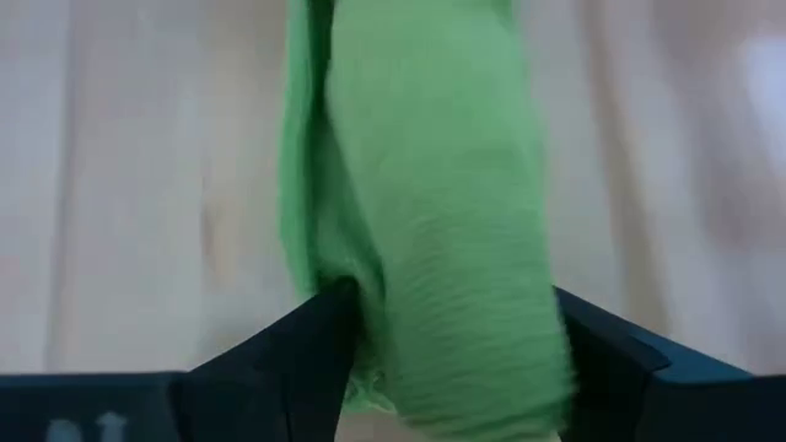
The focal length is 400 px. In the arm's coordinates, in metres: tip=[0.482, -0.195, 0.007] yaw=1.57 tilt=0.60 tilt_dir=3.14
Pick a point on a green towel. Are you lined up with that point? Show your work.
Green towel: at (413, 166)
Spot straight below the gripper: (433, 294)
Gap right in the image ≈ -0.007 m
Gap up in the image ≈ 0.026 m
Image right, in the arm's axes = (cos(yaw), sin(yaw)) = (cos(1.57), sin(1.57)) = (0.001, 1.000)
Image up, in the arm's axes = (-sin(yaw), cos(yaw)) = (-1.000, 0.001)
Move = gap right × image right + gap up × image up = -0.007 × (0.001, 1.000) + 0.026 × (-1.000, 0.001) = (-0.026, -0.007) m
New position = tip + move = (0.482, -0.195) + (-0.026, -0.007) = (0.456, -0.202) m
Length of the move = √((-0.026)² + (-0.007)²) = 0.027 m
Lined up (within 0.02 m)? 0.027 ≥ 0.02, so no
